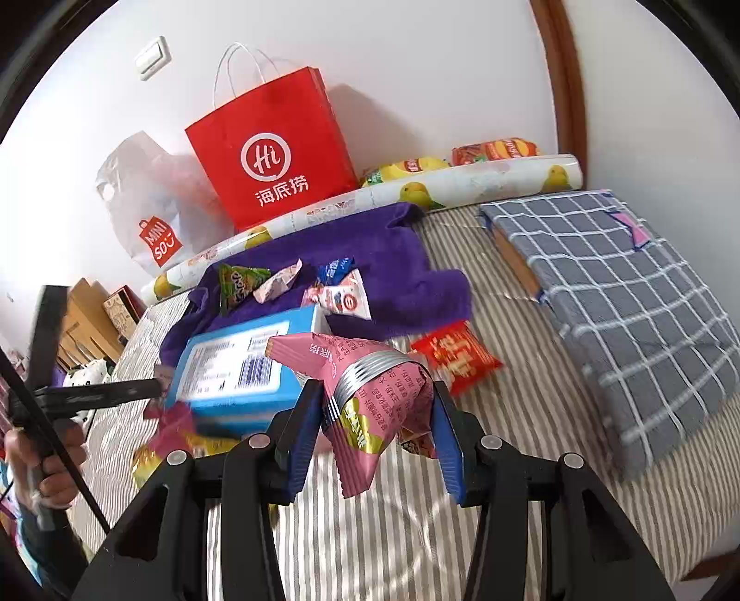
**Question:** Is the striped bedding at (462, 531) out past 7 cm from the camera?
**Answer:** Yes

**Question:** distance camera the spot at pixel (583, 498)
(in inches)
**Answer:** Approximately 1.9 in

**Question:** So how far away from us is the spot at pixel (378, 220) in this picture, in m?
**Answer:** Approximately 0.381 m

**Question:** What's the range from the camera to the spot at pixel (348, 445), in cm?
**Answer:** Approximately 9.0 cm

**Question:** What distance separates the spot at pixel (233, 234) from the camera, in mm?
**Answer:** Approximately 493 mm

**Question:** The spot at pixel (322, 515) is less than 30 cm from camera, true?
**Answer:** Yes

